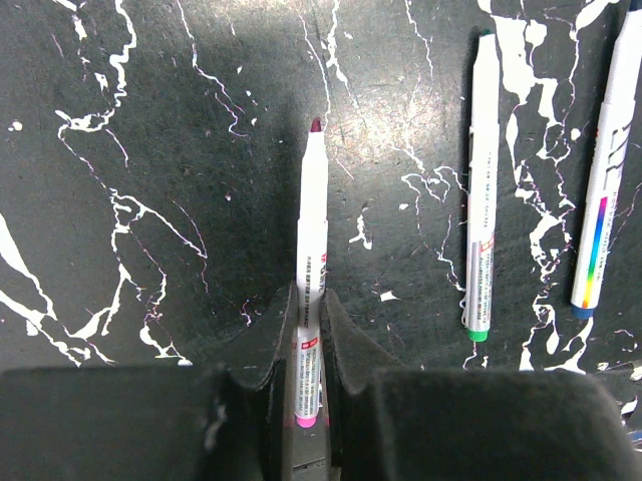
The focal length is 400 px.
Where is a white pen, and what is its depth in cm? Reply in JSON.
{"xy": [485, 124], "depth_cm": 13.9}
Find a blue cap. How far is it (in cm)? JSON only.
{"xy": [580, 313], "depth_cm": 18.4}
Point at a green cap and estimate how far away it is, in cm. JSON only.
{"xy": [477, 336], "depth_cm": 18.2}
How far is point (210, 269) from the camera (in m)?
0.158
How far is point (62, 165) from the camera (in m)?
0.132
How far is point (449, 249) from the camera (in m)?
0.168
